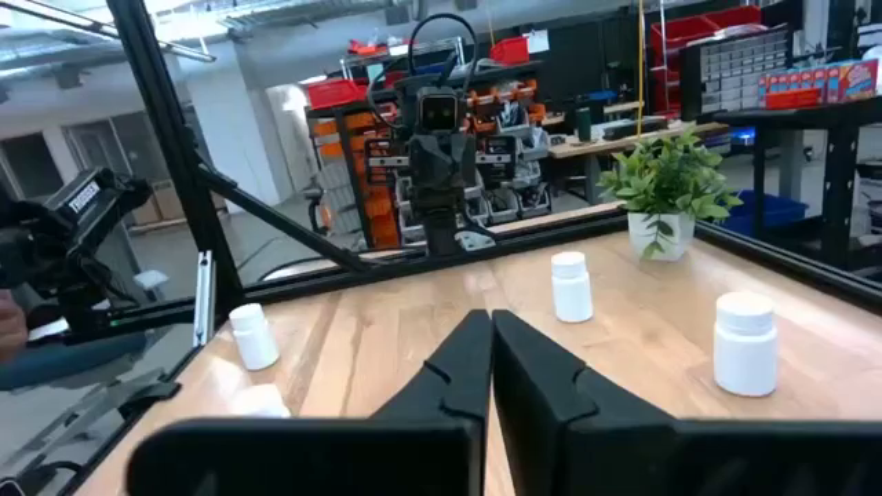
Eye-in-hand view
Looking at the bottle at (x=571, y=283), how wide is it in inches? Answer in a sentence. A gripper closing on the bottle at (x=571, y=283) needs an opening of about 1.5 inches.
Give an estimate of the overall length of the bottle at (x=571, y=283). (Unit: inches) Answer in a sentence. From one end to the other, the bottle at (x=571, y=283) is roughly 3.0 inches.
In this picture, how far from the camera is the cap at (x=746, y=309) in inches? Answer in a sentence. The cap at (x=746, y=309) is at a depth of 12.4 inches.
